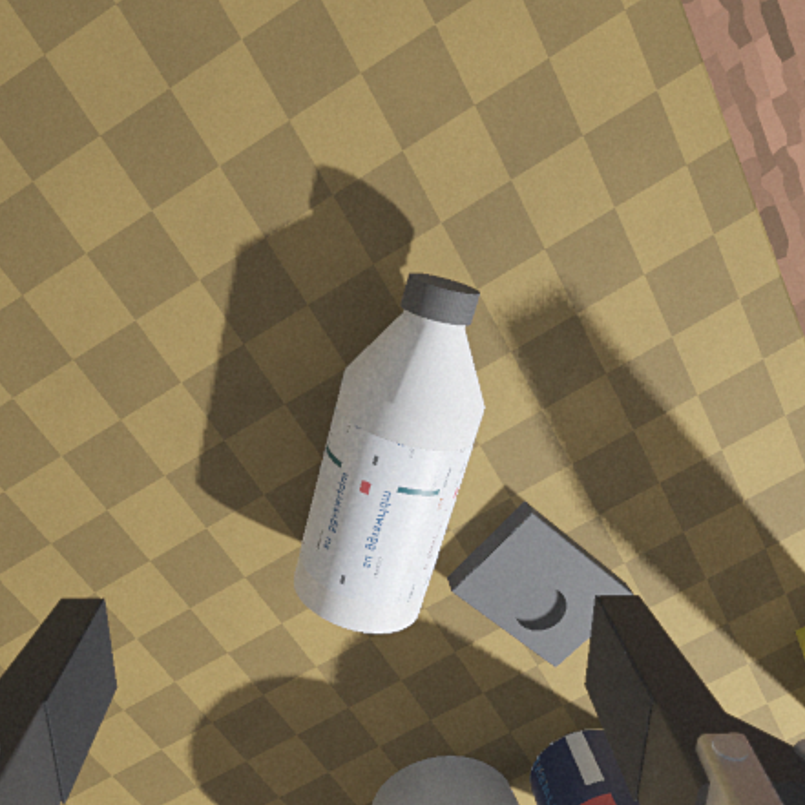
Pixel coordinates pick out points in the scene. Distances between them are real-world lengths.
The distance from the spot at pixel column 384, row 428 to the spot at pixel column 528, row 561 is 129 mm.
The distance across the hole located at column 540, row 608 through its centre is 27 mm.
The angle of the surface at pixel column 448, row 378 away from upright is 54 degrees.
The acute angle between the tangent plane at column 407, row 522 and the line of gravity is 78 degrees.
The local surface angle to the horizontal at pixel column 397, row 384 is 41 degrees.
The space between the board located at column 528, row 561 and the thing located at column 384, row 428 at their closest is 24 mm.
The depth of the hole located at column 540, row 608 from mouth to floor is 5 mm.
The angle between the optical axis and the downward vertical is 21 degrees.
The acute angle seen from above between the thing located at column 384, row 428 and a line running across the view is 75 degrees.
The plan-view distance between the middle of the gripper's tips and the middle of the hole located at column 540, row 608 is 175 mm.
